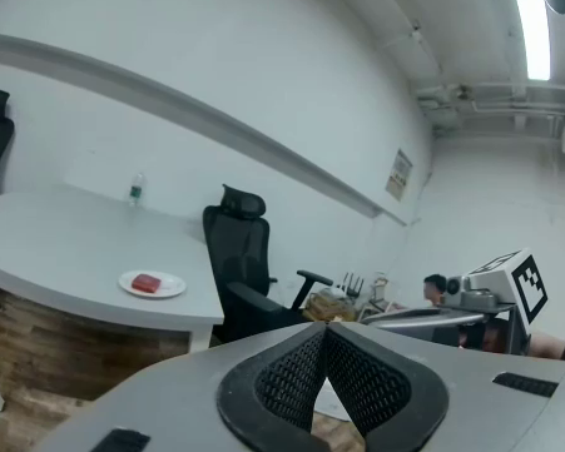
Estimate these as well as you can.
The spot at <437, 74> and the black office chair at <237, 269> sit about 2.73 metres from each other.
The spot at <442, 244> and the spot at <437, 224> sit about 0.29 metres from each other.
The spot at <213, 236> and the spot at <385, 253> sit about 2.16 metres from each other.
